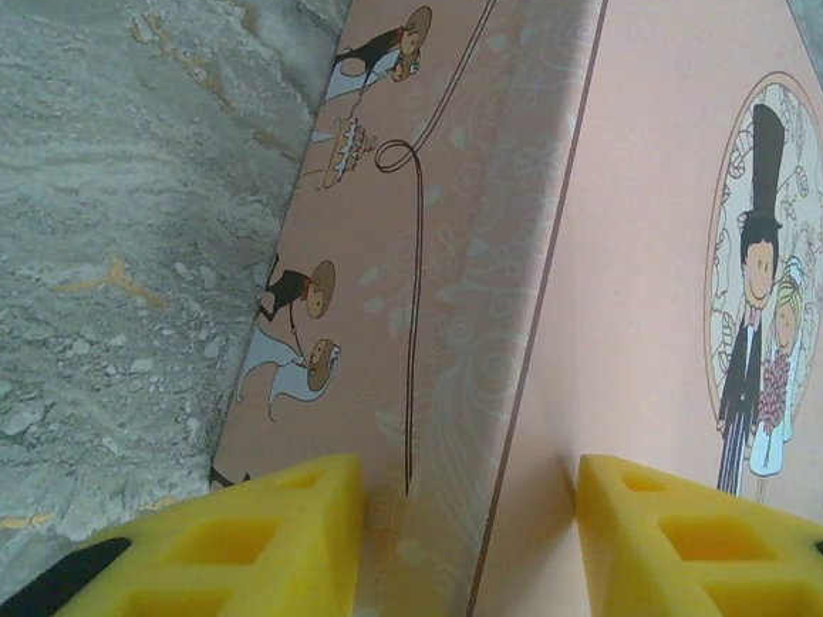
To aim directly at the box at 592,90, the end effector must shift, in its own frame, up.
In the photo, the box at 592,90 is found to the right of the gripper.
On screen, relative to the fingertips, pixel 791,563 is lower.
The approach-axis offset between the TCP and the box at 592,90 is 3.4 centimetres.
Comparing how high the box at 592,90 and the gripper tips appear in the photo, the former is higher.
